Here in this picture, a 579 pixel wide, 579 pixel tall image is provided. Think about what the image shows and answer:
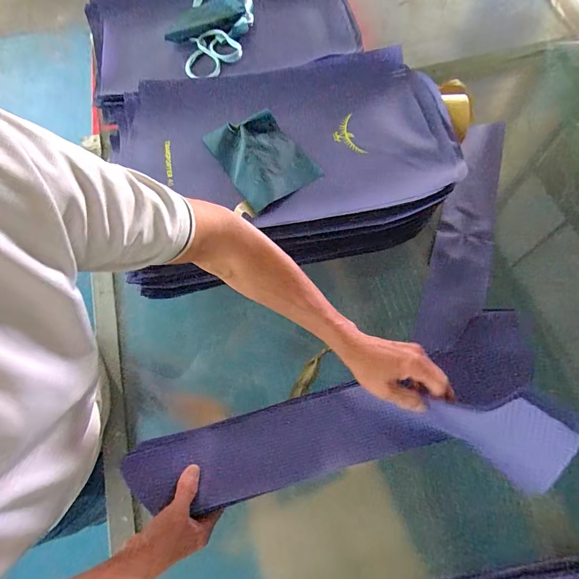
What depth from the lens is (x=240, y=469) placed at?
1.613 feet

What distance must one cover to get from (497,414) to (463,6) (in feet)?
2.919

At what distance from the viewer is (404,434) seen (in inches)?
19.49

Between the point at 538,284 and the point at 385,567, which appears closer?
the point at 385,567

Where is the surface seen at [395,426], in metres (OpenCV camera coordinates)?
(0.143, 0.184, 0.500)

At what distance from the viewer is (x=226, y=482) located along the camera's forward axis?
0.481 metres

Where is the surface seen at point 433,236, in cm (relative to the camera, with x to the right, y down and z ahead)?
(25.0, -9.3, 64.5)

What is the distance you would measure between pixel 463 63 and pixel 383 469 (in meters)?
0.861

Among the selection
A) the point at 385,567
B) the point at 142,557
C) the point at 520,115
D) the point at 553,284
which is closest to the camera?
the point at 142,557

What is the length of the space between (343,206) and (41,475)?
49.0 centimetres

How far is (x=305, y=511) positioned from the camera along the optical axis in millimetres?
716

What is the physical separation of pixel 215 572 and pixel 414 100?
0.904 meters

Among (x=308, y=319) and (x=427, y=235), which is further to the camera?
(x=427, y=235)

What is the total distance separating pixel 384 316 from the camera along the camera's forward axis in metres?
0.701

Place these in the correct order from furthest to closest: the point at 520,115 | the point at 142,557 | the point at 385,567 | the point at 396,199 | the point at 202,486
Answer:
1. the point at 520,115
2. the point at 385,567
3. the point at 396,199
4. the point at 202,486
5. the point at 142,557

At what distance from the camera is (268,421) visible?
1.710 ft

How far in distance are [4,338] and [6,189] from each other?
9.6 cm

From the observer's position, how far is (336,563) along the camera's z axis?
65.2 centimetres

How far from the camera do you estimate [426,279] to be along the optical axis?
2.174ft

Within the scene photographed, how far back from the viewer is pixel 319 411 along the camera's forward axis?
52.1 cm

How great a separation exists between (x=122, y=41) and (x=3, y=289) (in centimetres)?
83.7

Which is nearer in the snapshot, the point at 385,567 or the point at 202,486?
the point at 202,486

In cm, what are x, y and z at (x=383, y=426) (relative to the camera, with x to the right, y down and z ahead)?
(12.7, 18.5, 50.2)
